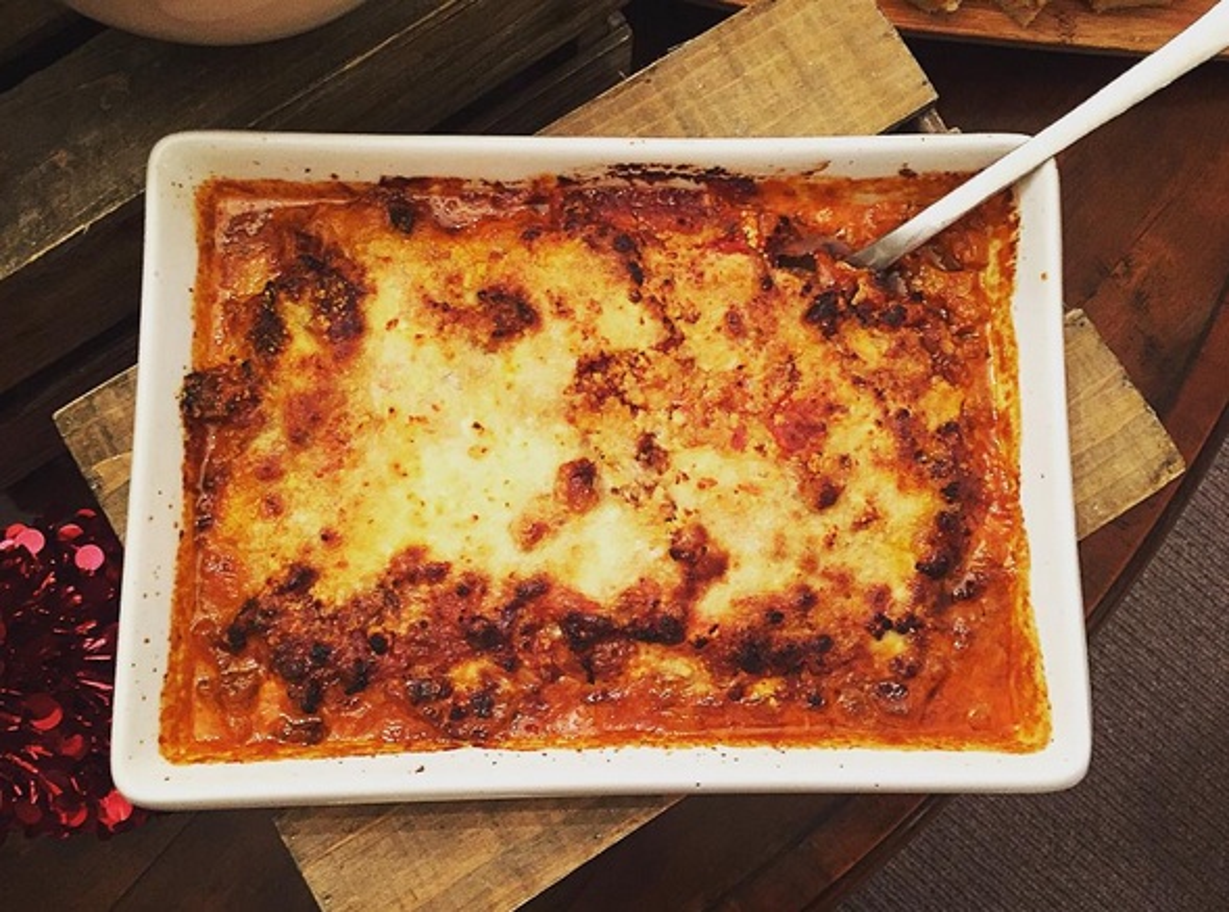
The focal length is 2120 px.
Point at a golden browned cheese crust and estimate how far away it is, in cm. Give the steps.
Location: (595, 470)
Opposite edges: (188, 470), (1015, 476)
Size in pixels = sqrt((1015 - 188)^2 + (476 - 470)^2) = 827 px
True size: about 29.4 cm
Depth = focal length * true size / size in pixels = 2120 * 29.4 / 827 = 75.4 cm
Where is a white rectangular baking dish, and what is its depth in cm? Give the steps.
Location: (581, 766)
Opposite edges: (138, 474), (1073, 508)
Size in pixels = sqrt((1073 - 138)^2 + (508 - 474)^2) = 936 px
True size: about 32.6 cm
Depth = focal length * true size / size in pixels = 2120 * 32.6 / 936 = 73.8 cm
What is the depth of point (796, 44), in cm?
79.7
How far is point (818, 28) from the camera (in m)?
0.798
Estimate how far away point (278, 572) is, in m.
0.747
